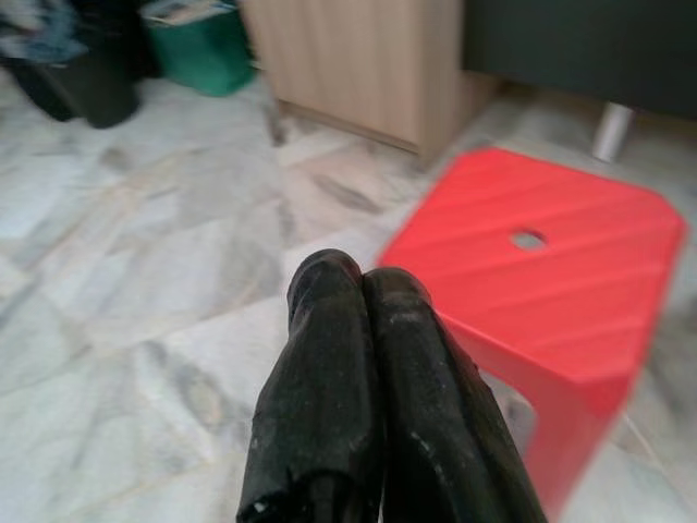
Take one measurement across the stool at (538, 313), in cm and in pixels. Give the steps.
Actual size: about 26.6 cm
Edge pixels: (401, 228), (636, 375)
Apparent size = sqrt((636 - 401)^2 + (375 - 228)^2) = 277 px
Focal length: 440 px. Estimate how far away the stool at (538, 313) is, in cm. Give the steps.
Distance = focal length * actual size / apparent size = 440 * 26.6 / 277 = 42.3 cm
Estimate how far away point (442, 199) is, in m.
0.53
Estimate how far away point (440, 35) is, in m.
0.99
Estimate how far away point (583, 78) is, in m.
0.93
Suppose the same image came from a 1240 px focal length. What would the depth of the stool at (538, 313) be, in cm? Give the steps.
Distance = focal length * actual size / apparent size = 1240 * 26.6 / 277 = 119.1 cm
